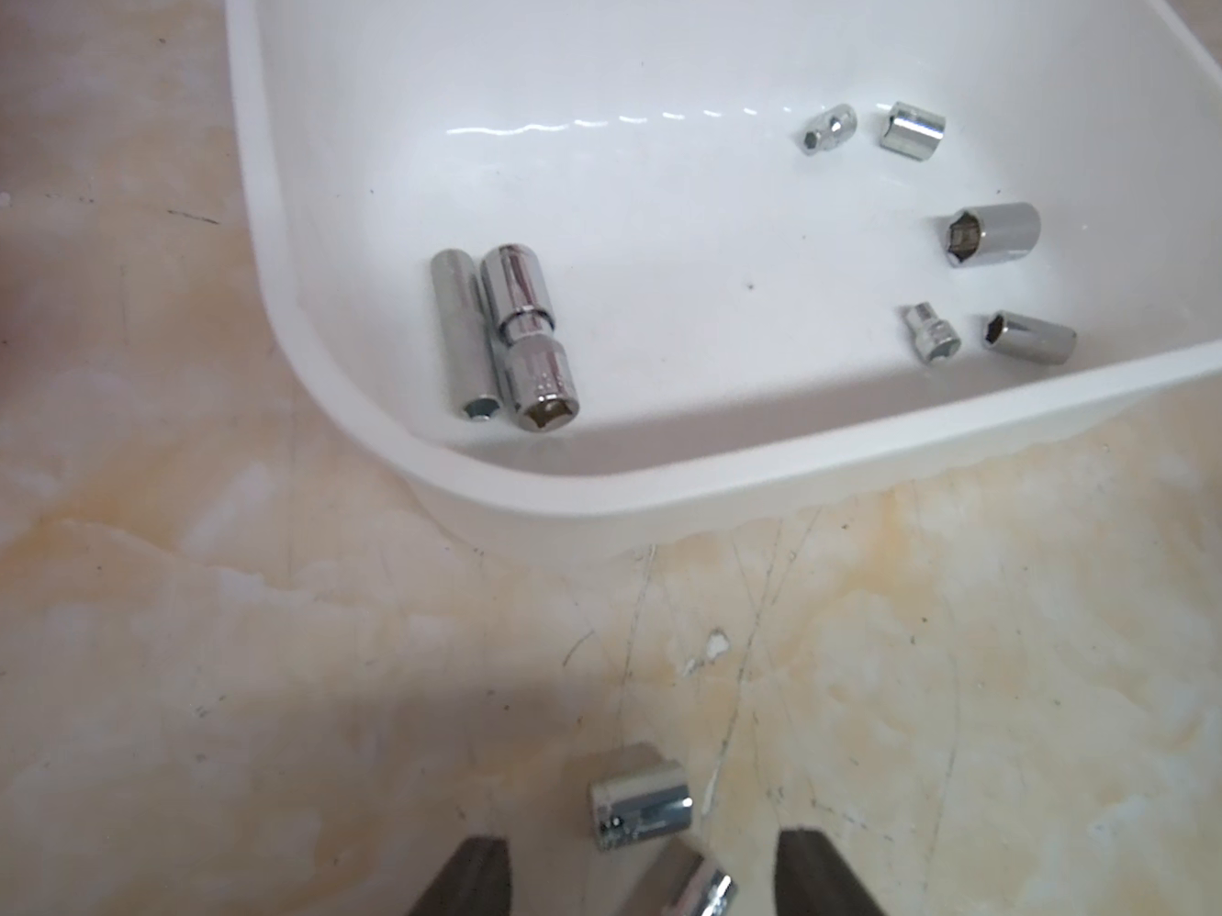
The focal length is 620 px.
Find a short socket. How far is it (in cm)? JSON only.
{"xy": [994, 232], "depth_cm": 20.7}
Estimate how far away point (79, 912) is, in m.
0.117
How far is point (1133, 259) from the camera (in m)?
0.195
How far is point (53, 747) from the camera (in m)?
0.125
